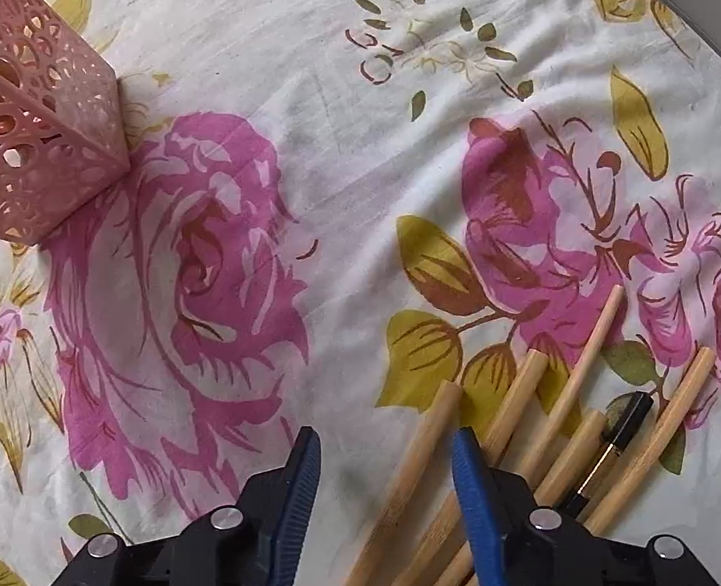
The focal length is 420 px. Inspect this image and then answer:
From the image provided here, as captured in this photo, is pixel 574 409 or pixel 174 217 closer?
pixel 574 409

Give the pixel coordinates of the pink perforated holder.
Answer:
(19, 136)

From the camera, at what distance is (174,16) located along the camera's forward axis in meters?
0.17

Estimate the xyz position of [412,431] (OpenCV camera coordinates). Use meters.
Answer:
(0.016, 0.044, 0.127)

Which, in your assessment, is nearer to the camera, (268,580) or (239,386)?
(268,580)

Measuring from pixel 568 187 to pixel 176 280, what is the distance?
14.2 cm

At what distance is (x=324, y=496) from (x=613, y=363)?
4.22 inches

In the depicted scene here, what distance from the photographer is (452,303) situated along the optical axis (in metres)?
0.13

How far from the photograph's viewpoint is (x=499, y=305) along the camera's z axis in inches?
5.11

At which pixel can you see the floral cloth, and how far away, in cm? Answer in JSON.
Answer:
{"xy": [319, 60], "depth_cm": 15.0}

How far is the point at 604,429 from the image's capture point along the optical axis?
0.391 ft

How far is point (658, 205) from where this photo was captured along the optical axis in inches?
4.97

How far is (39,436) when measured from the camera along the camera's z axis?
0.14m

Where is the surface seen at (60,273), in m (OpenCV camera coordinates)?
(-0.132, -0.012, 0.151)

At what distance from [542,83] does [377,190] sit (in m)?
0.08

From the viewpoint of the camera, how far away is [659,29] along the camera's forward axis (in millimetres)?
135

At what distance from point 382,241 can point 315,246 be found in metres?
0.02

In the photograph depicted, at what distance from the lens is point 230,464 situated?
0.434 ft

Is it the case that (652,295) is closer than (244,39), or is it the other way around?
(652,295)
